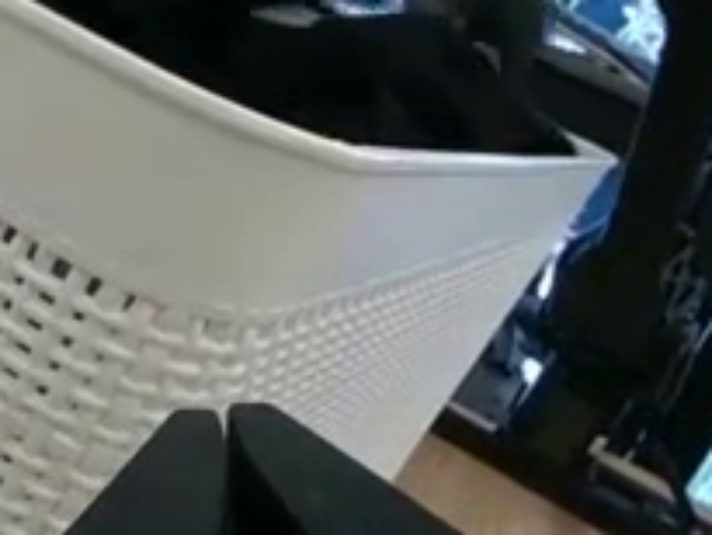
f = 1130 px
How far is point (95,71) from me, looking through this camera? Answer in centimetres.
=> 13.0 cm
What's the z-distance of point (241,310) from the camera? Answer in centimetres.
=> 14.3 cm
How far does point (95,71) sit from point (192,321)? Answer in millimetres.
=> 33 mm
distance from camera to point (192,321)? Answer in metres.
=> 0.140 m
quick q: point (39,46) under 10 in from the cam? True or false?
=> true
